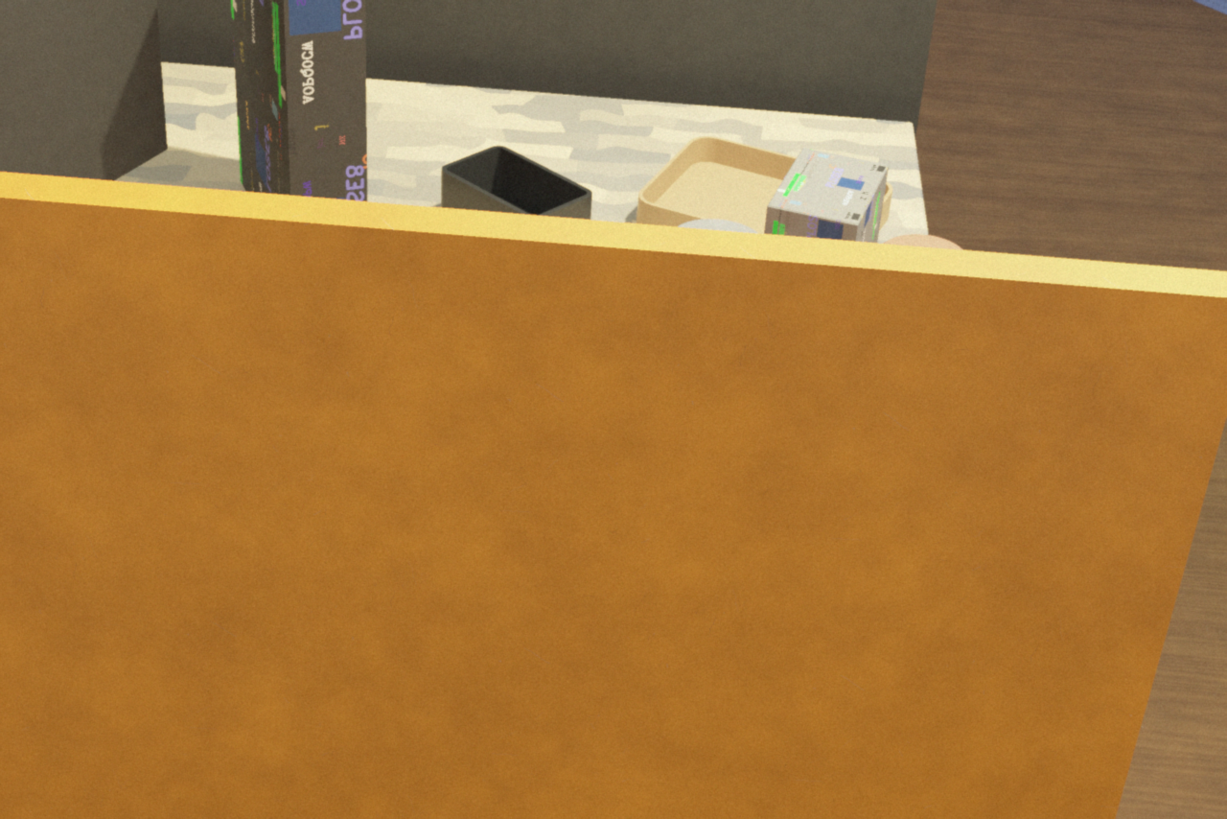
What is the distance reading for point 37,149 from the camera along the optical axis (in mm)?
1368

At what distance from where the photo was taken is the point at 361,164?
57.10 inches

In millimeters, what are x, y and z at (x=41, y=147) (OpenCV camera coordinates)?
(-392, -180, 1371)

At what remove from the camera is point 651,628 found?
2.800ft

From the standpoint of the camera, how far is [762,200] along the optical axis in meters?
1.653

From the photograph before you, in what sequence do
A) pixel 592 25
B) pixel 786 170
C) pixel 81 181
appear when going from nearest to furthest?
pixel 81 181
pixel 786 170
pixel 592 25

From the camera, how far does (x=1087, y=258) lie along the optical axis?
3.501 meters

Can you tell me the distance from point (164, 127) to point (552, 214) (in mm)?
296

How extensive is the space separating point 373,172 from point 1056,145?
2468 millimetres

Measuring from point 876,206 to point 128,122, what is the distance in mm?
542

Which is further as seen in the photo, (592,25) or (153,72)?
(592,25)

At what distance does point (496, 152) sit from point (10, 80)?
0.418m

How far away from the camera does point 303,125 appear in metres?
1.416

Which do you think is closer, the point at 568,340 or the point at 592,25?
the point at 568,340

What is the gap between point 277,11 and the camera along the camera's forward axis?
138.5cm

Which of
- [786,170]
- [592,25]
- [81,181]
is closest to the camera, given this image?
[81,181]

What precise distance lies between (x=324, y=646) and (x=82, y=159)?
0.660 meters

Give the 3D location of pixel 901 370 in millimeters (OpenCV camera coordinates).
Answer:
(111, -15, 774)

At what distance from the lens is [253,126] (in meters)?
1.539

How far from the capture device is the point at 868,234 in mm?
1341

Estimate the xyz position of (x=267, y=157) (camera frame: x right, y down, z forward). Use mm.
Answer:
(-260, -189, 1503)

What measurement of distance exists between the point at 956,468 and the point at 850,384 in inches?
2.31

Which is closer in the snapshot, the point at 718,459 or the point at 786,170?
the point at 718,459
